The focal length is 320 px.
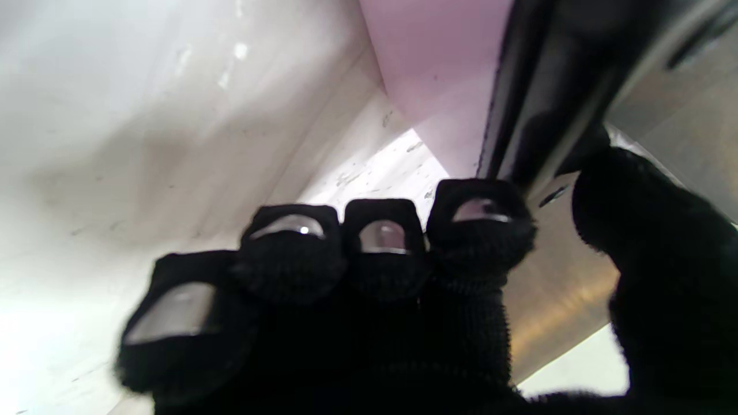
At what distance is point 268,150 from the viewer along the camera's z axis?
0.123 metres

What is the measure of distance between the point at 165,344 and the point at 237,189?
9.0 centimetres

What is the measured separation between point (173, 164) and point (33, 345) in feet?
0.380

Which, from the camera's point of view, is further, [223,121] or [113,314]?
[113,314]

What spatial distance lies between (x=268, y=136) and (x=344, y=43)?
42 mm

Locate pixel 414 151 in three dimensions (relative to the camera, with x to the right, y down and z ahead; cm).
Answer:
(3.0, -3.5, 19.7)

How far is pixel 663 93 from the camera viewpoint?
40.5 centimetres

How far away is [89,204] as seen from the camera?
3.82 inches

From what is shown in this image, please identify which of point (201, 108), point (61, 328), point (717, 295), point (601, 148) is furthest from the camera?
point (61, 328)

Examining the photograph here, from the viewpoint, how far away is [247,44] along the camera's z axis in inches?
3.40

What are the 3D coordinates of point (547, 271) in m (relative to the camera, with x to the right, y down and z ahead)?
(0.205, 0.071, 0.358)

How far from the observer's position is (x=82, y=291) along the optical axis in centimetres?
12.7

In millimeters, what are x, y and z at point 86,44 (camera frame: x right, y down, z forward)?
(-61, -35, 67)

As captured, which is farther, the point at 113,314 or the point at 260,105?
the point at 113,314

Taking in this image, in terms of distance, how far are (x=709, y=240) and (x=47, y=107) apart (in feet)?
0.449

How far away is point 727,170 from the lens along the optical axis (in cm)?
35.5

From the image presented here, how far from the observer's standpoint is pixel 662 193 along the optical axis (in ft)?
0.198

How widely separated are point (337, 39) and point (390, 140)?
0.245 feet

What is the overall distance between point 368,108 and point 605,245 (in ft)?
0.330

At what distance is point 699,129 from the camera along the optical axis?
1.242 ft

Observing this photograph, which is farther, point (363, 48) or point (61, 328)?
point (61, 328)

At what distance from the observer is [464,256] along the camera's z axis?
6.5 cm

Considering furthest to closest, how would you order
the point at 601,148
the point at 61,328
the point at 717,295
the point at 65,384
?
1. the point at 65,384
2. the point at 61,328
3. the point at 601,148
4. the point at 717,295
